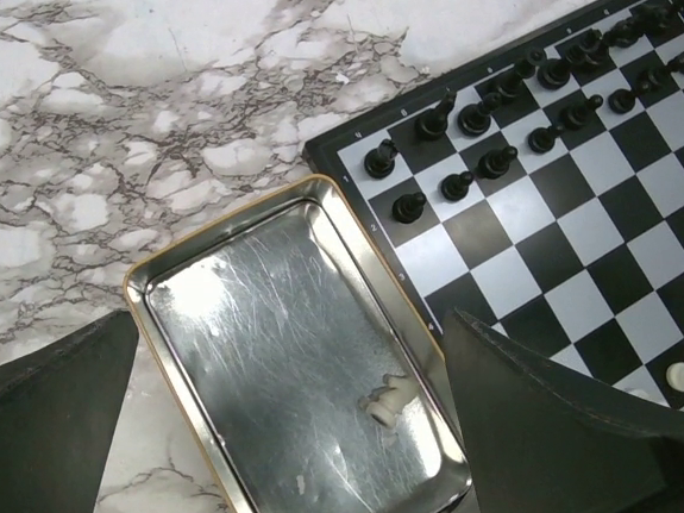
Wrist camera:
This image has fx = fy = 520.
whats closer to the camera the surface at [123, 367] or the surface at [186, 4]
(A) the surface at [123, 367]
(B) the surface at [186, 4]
A
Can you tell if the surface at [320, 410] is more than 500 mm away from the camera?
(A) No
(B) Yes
A
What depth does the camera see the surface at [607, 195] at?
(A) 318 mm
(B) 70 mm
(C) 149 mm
A
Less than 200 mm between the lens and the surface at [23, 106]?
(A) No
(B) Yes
A
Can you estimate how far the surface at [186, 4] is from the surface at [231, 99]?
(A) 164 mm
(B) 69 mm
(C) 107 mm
B
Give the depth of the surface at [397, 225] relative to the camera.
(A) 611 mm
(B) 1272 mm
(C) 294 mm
C
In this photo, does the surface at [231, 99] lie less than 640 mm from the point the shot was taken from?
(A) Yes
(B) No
A
